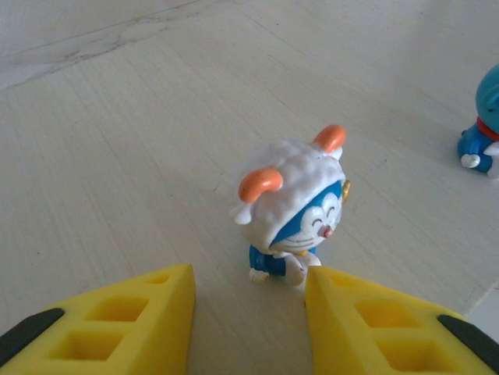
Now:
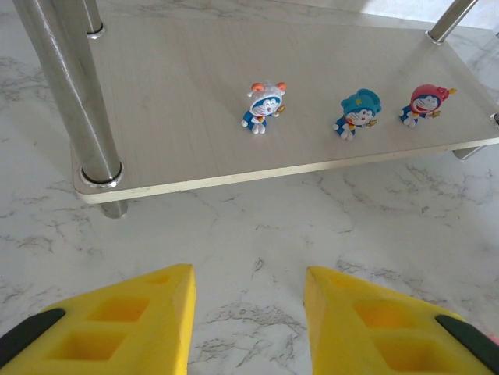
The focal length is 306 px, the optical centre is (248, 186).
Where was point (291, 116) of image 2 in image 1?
[352, 179]
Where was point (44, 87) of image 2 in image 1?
out of view
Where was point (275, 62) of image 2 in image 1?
[257, 75]
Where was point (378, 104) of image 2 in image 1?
out of view
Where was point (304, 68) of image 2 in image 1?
[316, 62]
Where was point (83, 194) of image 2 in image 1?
out of view
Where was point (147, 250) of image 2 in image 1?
out of view
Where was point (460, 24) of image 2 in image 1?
out of view
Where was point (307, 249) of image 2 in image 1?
out of view
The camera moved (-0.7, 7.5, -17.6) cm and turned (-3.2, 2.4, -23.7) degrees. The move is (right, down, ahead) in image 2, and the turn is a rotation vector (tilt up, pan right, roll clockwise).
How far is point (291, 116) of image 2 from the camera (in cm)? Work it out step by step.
Match in image 1: (352, 179)
Lens distortion: small
Corrected for the turn = (352, 179) rotated by (3.2, -2.4, 23.7) degrees = (336, 202)
Parallax in y = 202 − 116 = 86 px
Pixels from centre = 202 − 186 = 16 px
Depth = (focal length × move down − pixels from centre × move ahead) ÷ parallax = (306 × 7.5 − 16 × (-17.6)) ÷ 86 = (2295 − (-281.6)) ÷ 86 = 2576.6 ÷ 86 = 30.0 cm
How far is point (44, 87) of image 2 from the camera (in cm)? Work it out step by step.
Match in image 1: out of view, so can't triangulate
Depth by eye ≈ 32.2 cm
